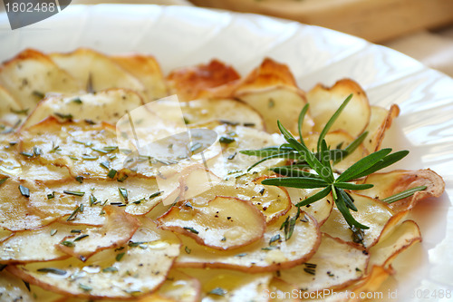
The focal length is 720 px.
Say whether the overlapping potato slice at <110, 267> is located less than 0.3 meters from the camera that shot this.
yes
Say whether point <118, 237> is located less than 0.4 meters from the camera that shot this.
yes
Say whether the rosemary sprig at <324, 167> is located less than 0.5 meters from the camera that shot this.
yes
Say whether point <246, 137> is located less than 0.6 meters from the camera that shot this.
yes
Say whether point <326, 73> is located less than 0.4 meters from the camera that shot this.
yes
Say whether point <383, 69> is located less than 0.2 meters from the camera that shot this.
no
